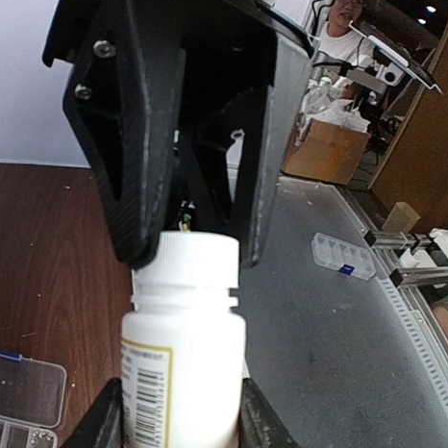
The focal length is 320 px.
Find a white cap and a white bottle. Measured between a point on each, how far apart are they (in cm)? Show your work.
White cap: at (199, 260), depth ~ 7.3 cm
White bottle: at (184, 337), depth ~ 6.8 cm
Offset in the image plane ~ 1.7 cm
Depth offset = 7.3 - 6.8 = 0.5 cm
Straight-line distance = sqrt(offset in the image plane**2 + depth offset**2) = sqrt(1.7**2 + 0.5**2) = 1.8 cm
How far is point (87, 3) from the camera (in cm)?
8.9
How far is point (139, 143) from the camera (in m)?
0.07
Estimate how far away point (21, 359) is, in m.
0.30
